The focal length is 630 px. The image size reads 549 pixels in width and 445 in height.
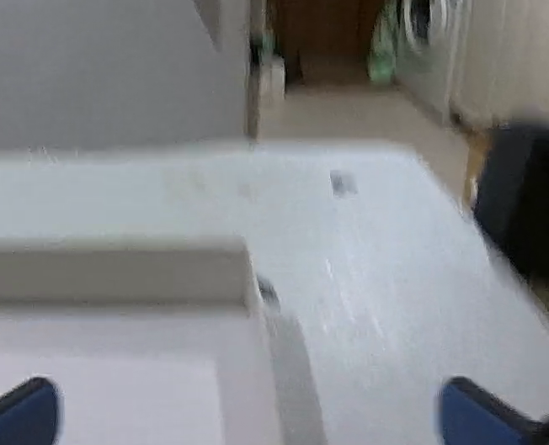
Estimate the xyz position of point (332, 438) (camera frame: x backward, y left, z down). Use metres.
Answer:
(-0.341, -0.033, 0.122)

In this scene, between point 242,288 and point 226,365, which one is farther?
point 242,288

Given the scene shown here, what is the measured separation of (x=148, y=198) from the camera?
572 mm

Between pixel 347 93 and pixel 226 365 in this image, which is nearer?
pixel 226 365

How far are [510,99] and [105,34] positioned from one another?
5.204 ft

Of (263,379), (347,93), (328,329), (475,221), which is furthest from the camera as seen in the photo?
(347,93)

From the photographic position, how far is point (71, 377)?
36.8cm

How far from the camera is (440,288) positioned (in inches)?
18.50

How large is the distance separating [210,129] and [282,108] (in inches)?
63.68

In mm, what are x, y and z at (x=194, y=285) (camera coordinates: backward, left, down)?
(-440, 56, 45)

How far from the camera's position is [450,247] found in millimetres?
521

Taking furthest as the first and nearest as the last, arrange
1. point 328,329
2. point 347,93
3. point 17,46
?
point 347,93, point 17,46, point 328,329

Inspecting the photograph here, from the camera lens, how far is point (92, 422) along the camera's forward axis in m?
0.338

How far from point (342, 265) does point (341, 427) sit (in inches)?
6.64

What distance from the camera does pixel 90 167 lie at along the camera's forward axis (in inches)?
24.48

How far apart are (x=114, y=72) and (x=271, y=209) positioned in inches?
29.85

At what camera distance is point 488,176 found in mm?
551

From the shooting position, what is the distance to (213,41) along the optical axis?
1.196 m

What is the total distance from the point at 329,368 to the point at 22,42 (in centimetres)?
100.9

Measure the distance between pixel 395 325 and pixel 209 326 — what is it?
0.129 metres

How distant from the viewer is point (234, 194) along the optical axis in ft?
1.914

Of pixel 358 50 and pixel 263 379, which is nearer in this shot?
pixel 263 379

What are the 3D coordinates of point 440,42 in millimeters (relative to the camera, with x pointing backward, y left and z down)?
(-2663, -746, -805)
